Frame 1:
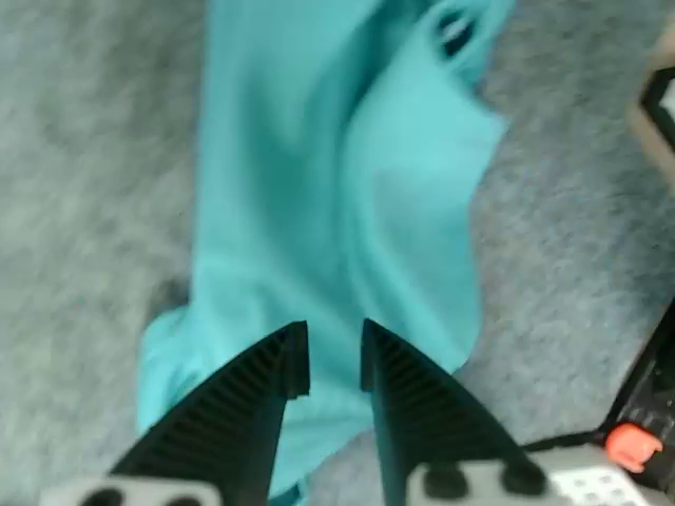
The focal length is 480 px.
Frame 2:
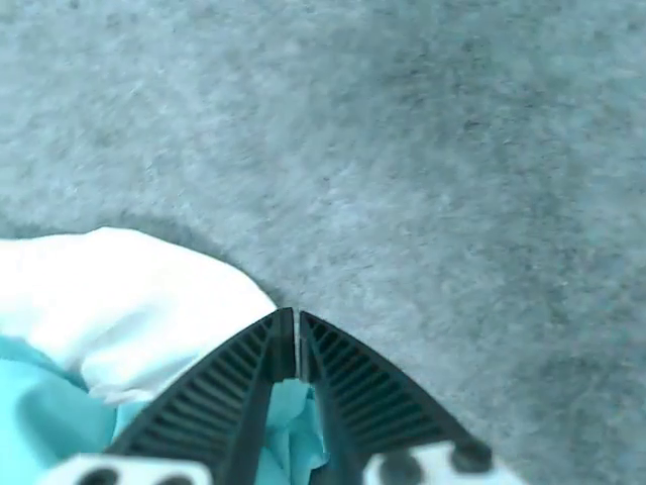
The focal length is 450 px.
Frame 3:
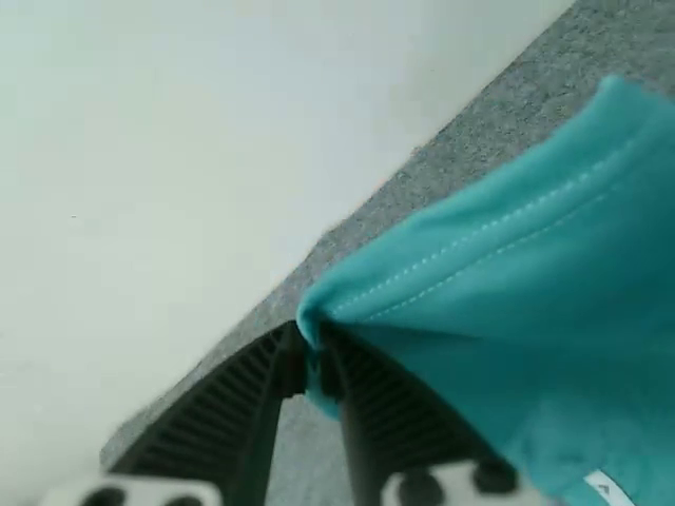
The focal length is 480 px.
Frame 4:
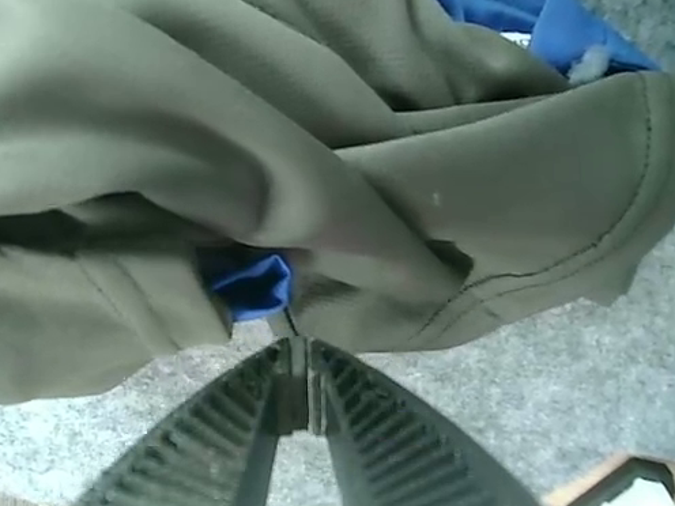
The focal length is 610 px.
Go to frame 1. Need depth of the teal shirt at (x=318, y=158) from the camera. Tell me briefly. Maybe 198 millimeters.
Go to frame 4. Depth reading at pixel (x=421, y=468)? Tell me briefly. I'd say 92 millimeters.
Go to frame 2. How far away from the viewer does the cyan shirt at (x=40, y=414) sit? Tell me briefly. About 180 millimeters from the camera.
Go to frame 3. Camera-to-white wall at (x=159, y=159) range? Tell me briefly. 319 millimeters from the camera.
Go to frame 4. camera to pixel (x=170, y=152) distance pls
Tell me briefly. Pixel (x=170, y=152) sits about 110 millimeters away.
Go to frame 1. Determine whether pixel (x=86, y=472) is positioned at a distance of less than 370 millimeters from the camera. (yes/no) Yes.
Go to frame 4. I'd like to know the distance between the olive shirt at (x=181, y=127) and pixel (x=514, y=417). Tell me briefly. roughly 170 millimeters
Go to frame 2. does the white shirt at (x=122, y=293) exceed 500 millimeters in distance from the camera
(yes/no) No.
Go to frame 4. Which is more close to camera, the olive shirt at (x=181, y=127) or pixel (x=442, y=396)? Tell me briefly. The olive shirt at (x=181, y=127) is closest.
